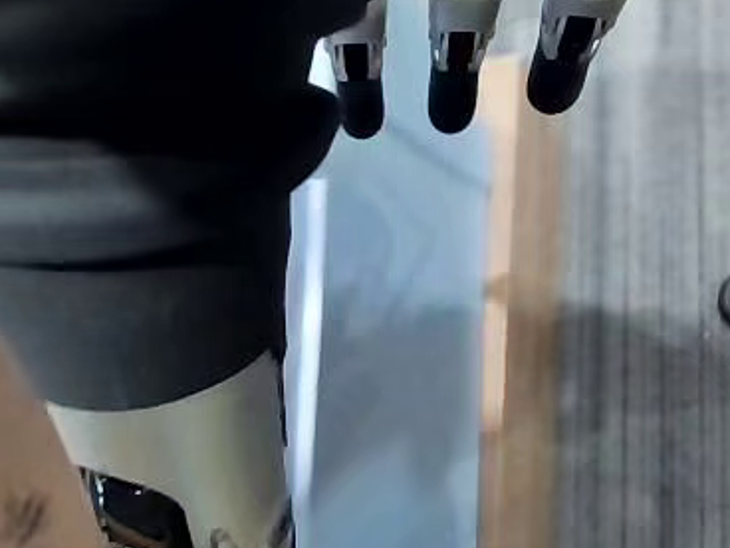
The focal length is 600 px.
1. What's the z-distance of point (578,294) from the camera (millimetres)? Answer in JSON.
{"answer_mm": 599}
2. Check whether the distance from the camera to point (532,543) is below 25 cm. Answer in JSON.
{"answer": false}
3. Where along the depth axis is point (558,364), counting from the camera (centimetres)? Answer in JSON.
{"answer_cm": 59.9}
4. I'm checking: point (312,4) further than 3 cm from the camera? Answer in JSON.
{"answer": true}
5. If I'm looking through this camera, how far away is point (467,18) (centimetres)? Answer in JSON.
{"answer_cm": 14.0}
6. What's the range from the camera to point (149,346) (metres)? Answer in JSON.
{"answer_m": 0.061}
